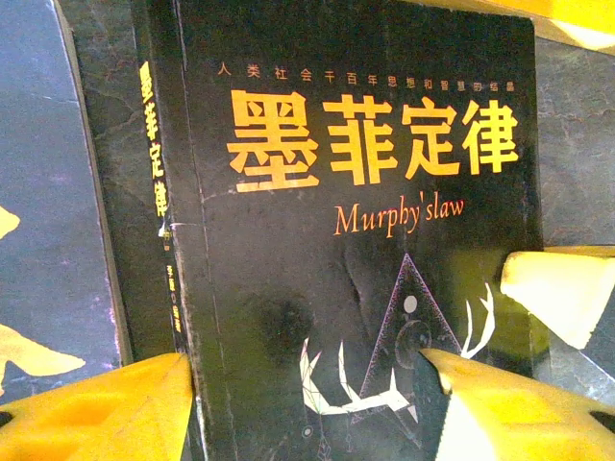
[request] How far is the spot at pixel (422, 186) from me, looking through this camera?
[reply] 12.9 centimeters
[request] Let me know the depth of the spot at pixel (378, 251).
[reply] 12.0 centimeters
[request] From where this photo was taken, how far away is the spot at pixel (318, 210)?
[reply] 10.9 centimeters
[request] So how much further back is the spot at pixel (479, 59) than the spot at pixel (226, 225), then?
[reply] 4.3 centimeters
